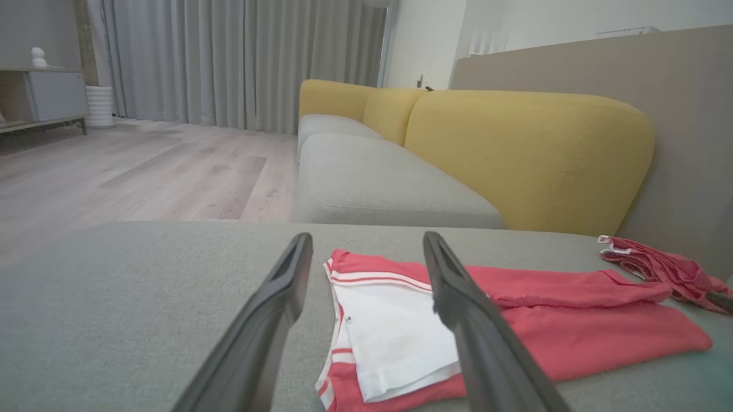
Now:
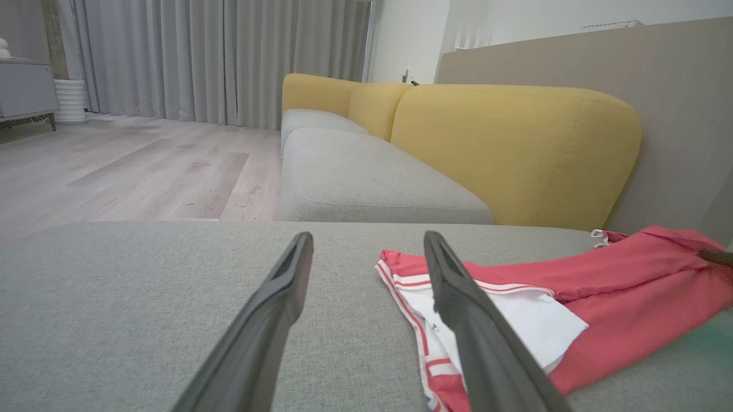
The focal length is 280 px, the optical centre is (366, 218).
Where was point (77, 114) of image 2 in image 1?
[106, 118]
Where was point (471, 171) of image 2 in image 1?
[483, 177]
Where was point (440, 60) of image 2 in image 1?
[454, 66]
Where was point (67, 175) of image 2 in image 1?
[98, 177]
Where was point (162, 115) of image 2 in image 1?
[185, 120]
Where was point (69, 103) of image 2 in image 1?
[98, 108]
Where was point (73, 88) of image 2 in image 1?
[102, 94]
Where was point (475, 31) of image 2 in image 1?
[490, 37]
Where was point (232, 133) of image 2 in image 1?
[251, 137]
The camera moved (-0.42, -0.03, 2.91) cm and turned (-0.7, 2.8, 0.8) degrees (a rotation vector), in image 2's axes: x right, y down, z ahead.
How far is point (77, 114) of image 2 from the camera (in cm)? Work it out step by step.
In image 1: (106, 118)
Lens distortion: too large to triangulate
Depth ≈ 226.7 cm
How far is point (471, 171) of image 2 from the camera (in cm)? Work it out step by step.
In image 1: (483, 177)
Lens distortion: small
With the camera's turn undone = (483, 177) rotated by (0.7, -2.8, -0.8) degrees = (467, 173)
Disparity in x = 467 − 471 = -4 px, too small to triangulate
Depth ≈ 93.9 cm
